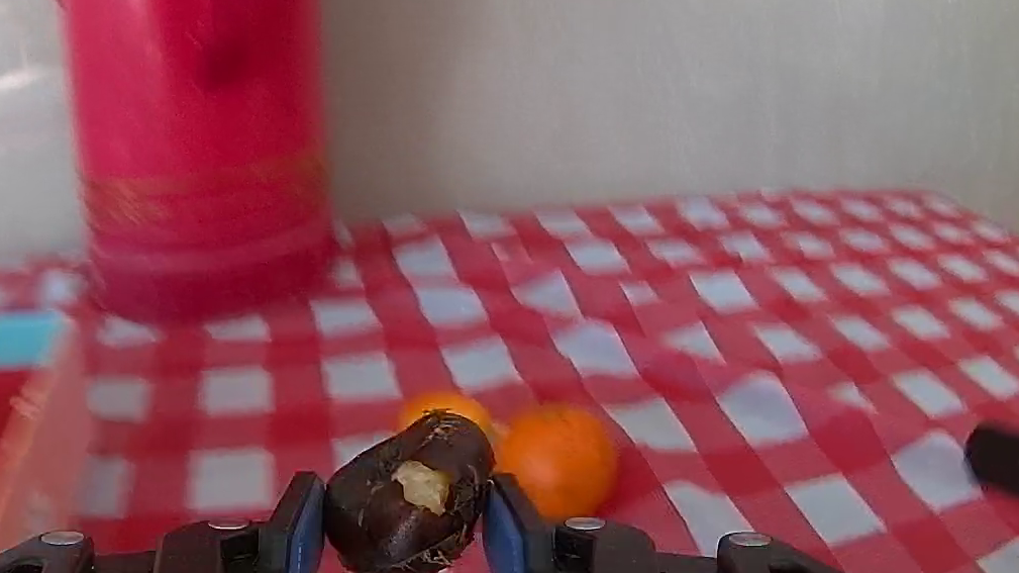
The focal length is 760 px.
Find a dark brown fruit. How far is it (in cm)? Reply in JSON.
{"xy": [403, 506], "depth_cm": 12.3}
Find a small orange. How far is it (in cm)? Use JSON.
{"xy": [559, 452], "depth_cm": 24.1}
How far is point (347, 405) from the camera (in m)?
0.321
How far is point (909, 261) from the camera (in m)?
0.454
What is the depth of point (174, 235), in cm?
37.4
